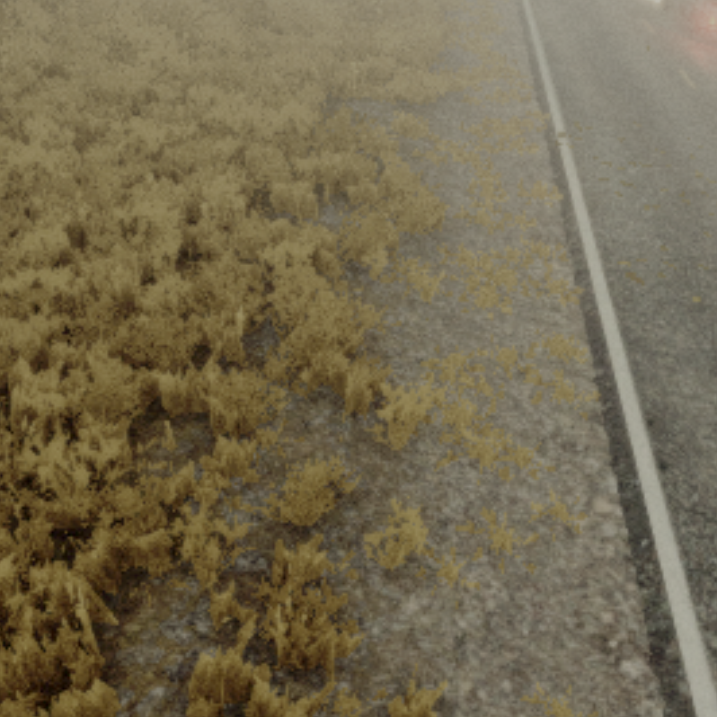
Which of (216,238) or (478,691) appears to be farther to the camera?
(216,238)

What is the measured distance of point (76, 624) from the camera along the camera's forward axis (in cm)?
524

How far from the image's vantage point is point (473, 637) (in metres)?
5.80

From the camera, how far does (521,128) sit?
14005 millimetres

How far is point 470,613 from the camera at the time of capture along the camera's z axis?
234 inches

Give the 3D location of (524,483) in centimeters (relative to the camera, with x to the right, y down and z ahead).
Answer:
(138, 101, 703)

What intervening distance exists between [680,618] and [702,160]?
1016cm

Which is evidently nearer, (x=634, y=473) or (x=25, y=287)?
(x=634, y=473)

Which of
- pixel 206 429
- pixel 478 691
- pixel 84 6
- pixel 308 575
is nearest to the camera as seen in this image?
pixel 478 691

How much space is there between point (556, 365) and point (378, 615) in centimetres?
353

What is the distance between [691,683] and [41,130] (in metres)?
8.28

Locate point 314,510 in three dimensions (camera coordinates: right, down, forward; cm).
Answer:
(-23, 100, 617)

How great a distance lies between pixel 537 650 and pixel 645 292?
17.0ft

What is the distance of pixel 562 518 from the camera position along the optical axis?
6.72 metres

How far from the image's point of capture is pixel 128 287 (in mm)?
8143

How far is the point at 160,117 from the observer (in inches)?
452

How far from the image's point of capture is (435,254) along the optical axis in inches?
389

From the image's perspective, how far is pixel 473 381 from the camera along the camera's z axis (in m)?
7.97

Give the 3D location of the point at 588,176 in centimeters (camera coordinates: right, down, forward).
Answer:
(347, -274, 1236)

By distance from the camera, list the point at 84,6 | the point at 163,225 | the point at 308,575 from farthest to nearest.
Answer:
the point at 84,6, the point at 163,225, the point at 308,575

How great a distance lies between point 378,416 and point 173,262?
299 cm

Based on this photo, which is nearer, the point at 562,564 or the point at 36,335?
the point at 562,564

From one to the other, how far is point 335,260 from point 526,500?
10.9 feet
